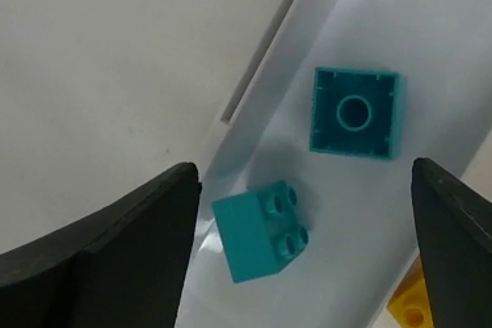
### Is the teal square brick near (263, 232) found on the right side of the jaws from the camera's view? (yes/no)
No.

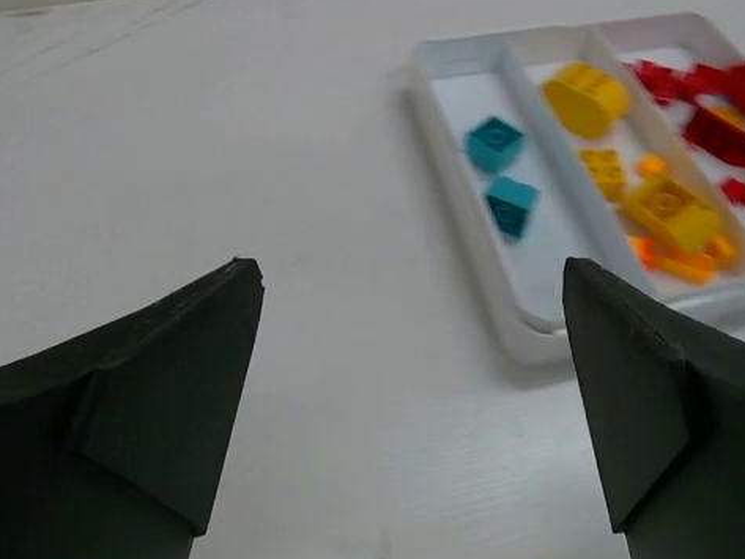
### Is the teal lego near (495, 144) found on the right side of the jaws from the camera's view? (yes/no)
Yes.

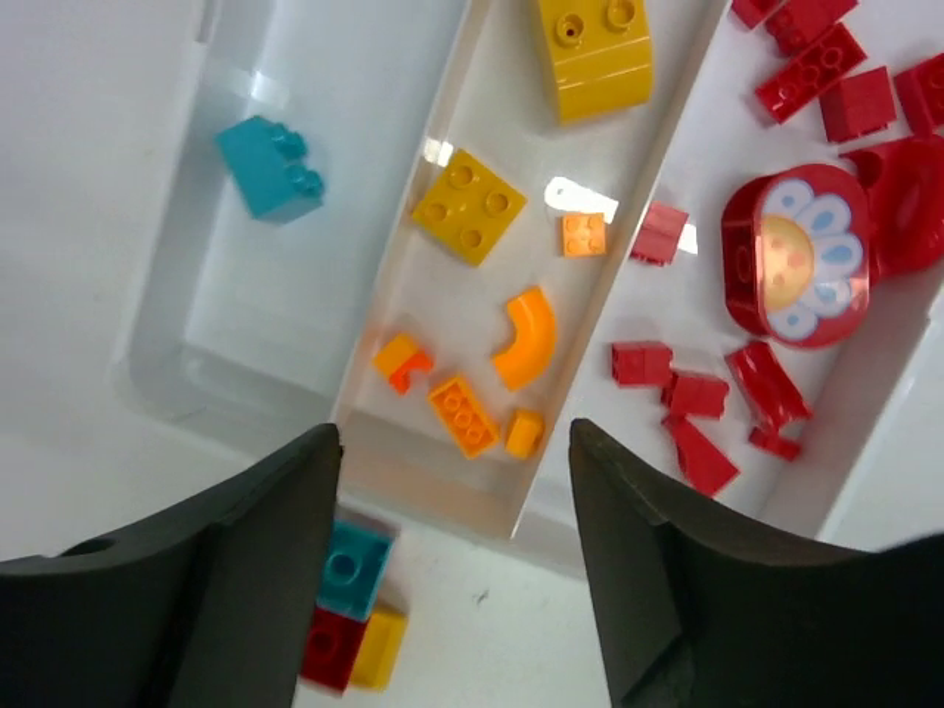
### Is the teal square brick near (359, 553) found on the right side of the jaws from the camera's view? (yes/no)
No.

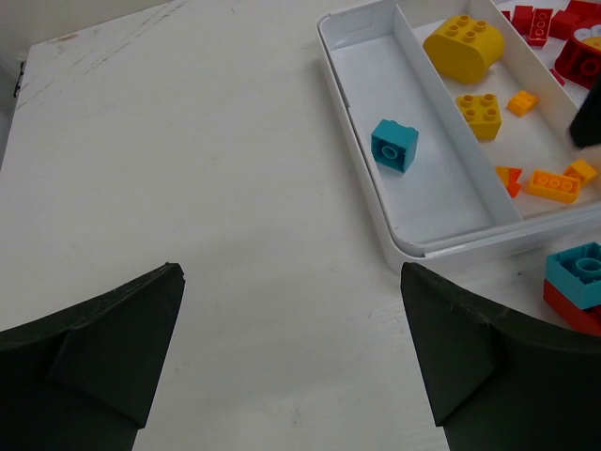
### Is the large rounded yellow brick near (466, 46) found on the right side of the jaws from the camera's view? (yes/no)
Yes.

